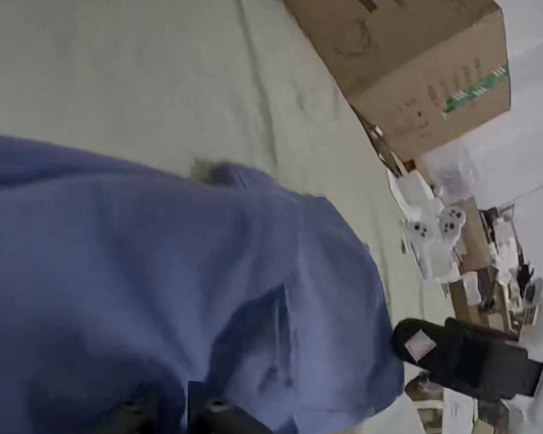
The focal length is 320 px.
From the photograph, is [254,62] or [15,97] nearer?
[15,97]

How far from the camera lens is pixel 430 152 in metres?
1.21

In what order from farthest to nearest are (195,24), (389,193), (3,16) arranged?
(389,193), (195,24), (3,16)

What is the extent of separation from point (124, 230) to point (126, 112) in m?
0.09

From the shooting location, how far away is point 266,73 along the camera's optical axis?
37.8 cm

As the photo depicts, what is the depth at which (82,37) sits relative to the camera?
0.17 metres

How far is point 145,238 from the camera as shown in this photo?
123mm

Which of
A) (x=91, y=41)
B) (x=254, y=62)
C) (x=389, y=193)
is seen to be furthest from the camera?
(x=389, y=193)

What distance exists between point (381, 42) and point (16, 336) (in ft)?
2.93

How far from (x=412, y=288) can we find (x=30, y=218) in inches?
22.27

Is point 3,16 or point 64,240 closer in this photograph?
point 64,240

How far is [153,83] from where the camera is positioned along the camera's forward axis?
20.0 centimetres

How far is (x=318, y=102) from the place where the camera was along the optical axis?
50.6 centimetres

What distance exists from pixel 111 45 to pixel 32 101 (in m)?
0.09

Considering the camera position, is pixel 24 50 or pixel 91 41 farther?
pixel 91 41

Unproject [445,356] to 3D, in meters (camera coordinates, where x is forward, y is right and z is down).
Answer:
(0.198, 0.133, 0.092)

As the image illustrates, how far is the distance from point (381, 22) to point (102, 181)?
34.10 inches

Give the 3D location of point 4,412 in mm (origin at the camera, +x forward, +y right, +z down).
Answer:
(62, -82, 63)

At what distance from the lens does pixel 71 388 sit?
8.3 centimetres

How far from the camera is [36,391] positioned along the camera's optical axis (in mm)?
73

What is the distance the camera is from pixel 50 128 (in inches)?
4.90

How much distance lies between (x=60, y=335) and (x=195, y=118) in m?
0.17

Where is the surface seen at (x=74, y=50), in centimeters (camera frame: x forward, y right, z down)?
(15.6, -11.3, -11.1)
